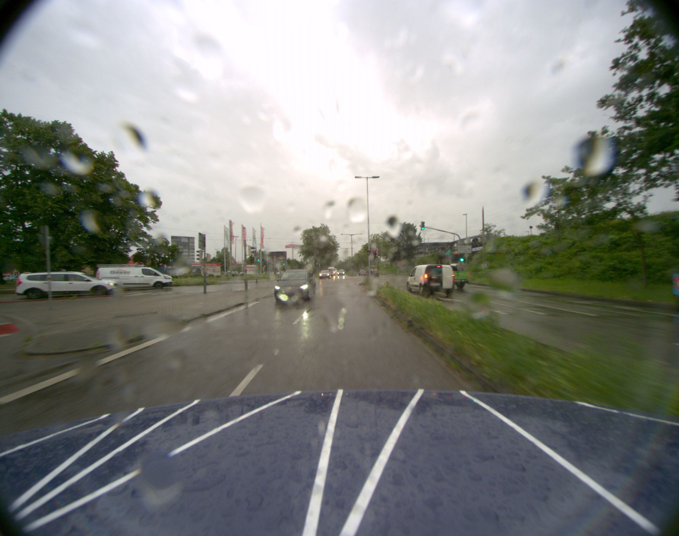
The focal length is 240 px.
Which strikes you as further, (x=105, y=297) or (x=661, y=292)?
(x=105, y=297)

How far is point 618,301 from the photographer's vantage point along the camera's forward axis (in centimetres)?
1126

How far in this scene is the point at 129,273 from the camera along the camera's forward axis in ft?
64.7

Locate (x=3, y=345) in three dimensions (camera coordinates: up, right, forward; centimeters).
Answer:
(-186, -841, 594)

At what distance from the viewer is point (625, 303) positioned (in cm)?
1088

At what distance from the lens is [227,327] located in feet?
24.2

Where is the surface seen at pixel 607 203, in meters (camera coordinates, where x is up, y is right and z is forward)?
(3.68, 14.65, 13.11)

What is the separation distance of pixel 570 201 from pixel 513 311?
1019 cm

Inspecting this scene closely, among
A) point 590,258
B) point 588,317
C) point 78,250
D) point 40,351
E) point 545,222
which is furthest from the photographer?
point 78,250

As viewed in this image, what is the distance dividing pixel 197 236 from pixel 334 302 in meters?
11.4

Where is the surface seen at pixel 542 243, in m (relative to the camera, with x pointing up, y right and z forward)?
(3.60, 26.73, 31.60)

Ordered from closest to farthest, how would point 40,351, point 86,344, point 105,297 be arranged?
point 40,351, point 86,344, point 105,297

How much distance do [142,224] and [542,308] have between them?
55848 millimetres

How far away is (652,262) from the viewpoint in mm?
16496

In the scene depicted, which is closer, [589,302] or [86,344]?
[86,344]

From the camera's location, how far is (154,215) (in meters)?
44.6

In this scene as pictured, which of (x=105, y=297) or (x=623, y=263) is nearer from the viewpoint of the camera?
(x=105, y=297)

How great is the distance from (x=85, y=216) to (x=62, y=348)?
39790 millimetres

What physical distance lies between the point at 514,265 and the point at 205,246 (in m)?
35.9

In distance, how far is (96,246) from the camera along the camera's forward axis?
3709 cm

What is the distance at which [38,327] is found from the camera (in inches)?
315

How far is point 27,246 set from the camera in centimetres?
3016

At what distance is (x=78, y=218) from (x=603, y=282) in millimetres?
55756
